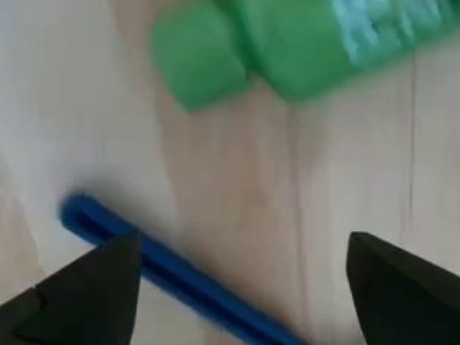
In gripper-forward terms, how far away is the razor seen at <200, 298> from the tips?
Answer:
Approx. 0.028 m
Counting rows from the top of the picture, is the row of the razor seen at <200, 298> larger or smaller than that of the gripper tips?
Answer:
Larger
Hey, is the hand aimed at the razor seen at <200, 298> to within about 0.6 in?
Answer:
No
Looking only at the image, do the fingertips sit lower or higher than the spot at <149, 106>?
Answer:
Lower
